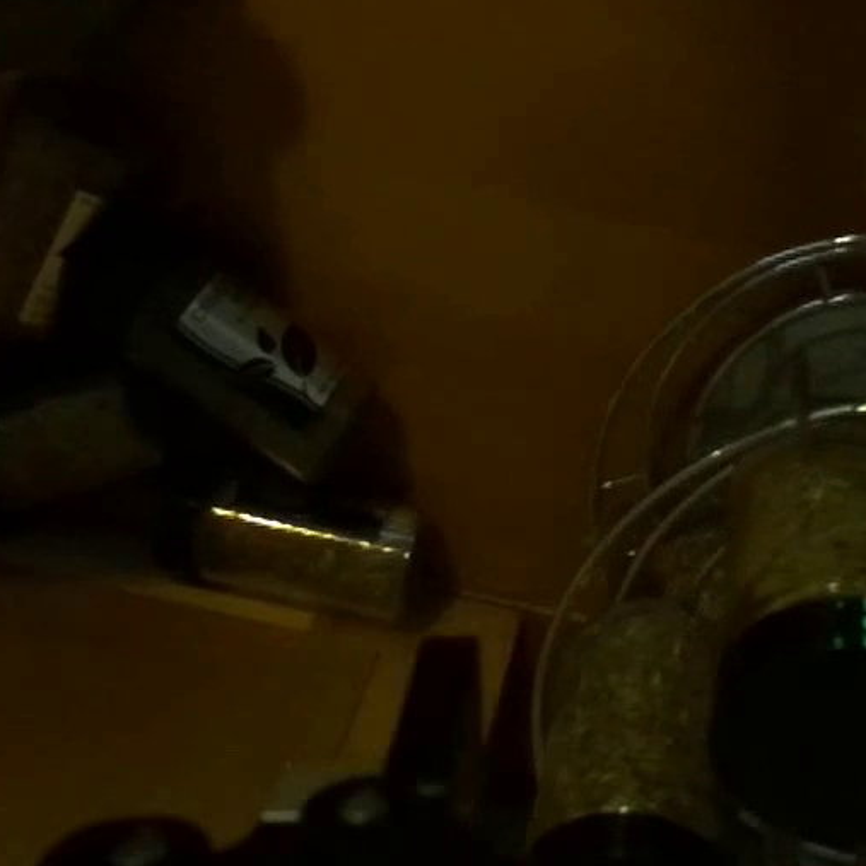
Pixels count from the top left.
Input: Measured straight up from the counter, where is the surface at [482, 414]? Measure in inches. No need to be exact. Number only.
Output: 0
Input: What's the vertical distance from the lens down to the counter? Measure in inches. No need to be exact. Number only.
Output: 16
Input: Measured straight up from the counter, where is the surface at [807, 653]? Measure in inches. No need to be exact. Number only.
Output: 9
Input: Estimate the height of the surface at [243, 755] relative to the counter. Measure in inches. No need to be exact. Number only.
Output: 4
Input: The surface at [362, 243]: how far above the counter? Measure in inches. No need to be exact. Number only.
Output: 0
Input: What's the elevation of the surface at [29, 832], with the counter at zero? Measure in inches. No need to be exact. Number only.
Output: 6
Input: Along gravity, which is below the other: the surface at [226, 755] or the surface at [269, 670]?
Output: surface at [269, 670]
